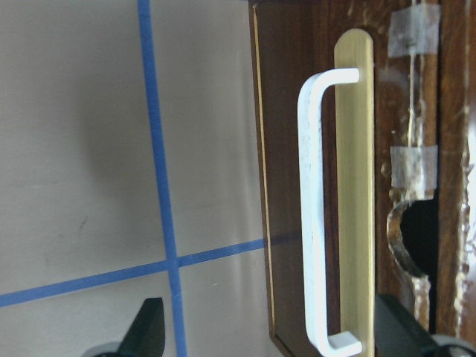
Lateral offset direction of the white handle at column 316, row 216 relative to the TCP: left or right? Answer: right
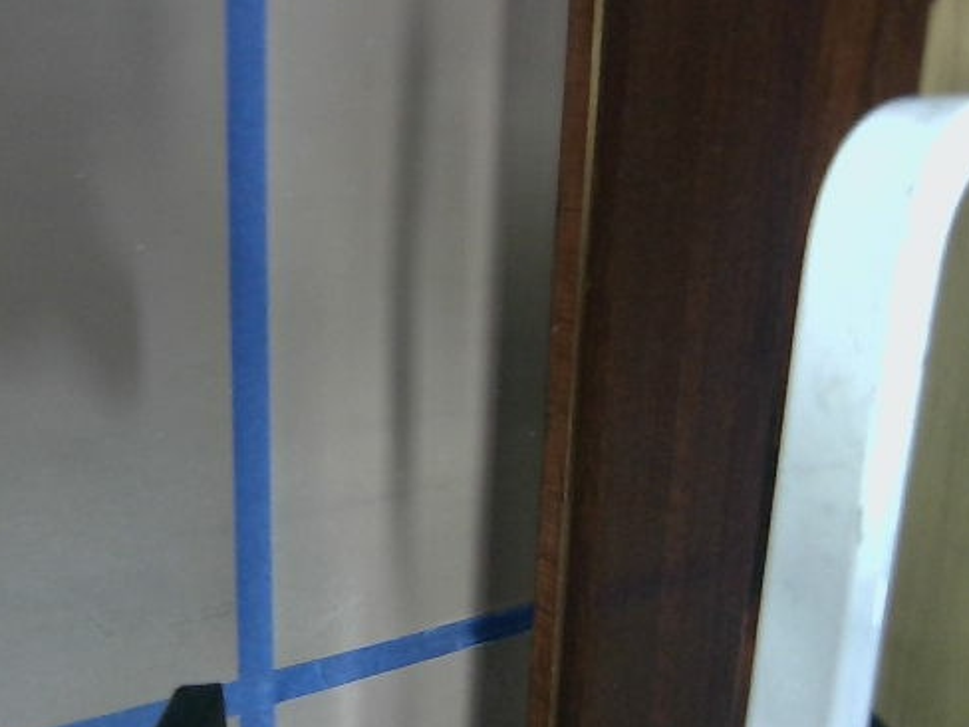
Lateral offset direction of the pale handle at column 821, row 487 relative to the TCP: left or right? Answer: right
